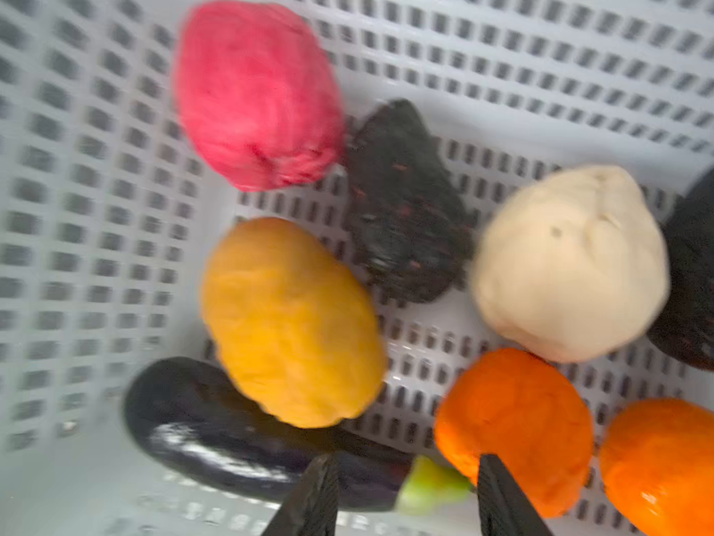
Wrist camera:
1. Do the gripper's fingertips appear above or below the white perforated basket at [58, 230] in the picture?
below
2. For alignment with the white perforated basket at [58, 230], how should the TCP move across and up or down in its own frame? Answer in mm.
130 mm left, 46 mm up
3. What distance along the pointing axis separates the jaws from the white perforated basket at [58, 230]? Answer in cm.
6.3 cm
